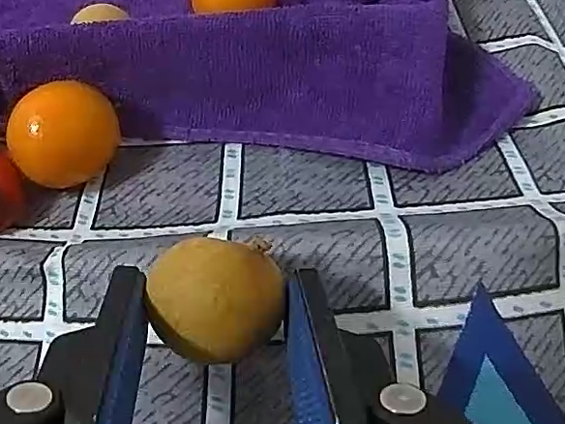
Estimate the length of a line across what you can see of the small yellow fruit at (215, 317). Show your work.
True size: about 2.5 cm
Edges: (215, 237), (215, 364)
Size in pixels = 364 - 237 = 127 px
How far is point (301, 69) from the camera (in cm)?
17.0
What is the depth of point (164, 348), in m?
0.136
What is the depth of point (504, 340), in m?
0.121
